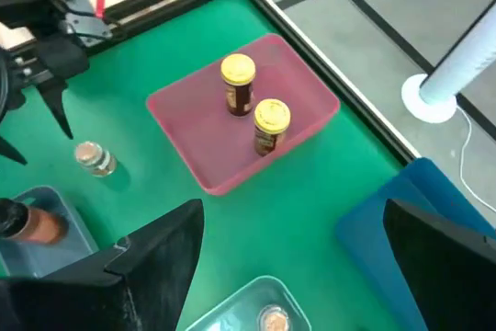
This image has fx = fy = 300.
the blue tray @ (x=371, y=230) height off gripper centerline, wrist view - Down by 209 millimetres
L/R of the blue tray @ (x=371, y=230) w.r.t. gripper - Right
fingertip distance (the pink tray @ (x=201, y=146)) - 421 millimetres
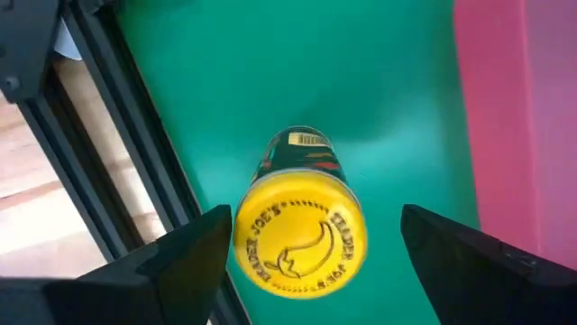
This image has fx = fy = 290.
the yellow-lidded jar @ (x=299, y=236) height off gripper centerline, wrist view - Down by 3 millimetres
